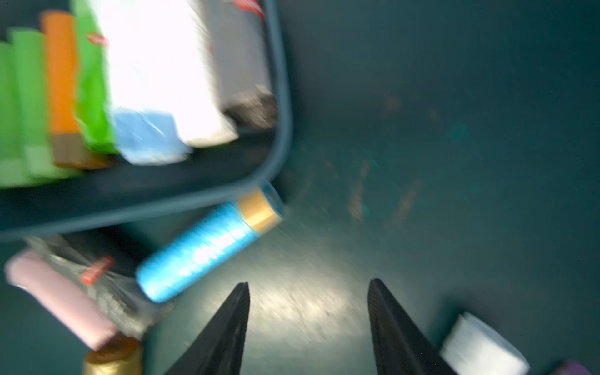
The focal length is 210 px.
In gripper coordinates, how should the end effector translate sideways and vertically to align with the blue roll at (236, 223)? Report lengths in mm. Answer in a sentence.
To center the blue roll at (236, 223) on the tool axis, the gripper moves 63 millimetres left and 31 millimetres down.
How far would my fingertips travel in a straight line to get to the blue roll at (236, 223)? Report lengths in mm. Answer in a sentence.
The distance from the fingertips to the blue roll at (236, 223) is 117 millimetres.
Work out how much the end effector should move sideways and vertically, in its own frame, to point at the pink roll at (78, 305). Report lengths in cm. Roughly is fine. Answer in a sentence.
To center the pink roll at (78, 305) on the tool axis, the gripper moves 24 centimetres left and 12 centimetres down.
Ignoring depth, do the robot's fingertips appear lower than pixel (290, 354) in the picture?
No.
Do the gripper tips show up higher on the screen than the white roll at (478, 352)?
Yes.
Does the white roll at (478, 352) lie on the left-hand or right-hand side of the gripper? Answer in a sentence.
For alignment with the white roll at (478, 352), the direction of travel is right.
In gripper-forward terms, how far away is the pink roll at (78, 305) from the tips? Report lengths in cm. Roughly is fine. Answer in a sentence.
The approach depth from the fingertips to the pink roll at (78, 305) is about 8 centimetres.
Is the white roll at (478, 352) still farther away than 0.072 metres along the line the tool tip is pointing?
no
